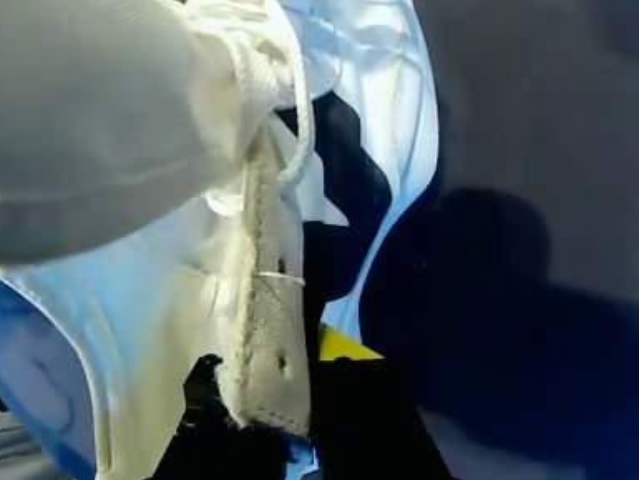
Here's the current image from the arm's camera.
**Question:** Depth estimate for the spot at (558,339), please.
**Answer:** 15.2 centimeters

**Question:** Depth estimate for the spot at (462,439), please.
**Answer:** 16.7 centimeters

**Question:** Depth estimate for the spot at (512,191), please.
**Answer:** 16.2 centimeters

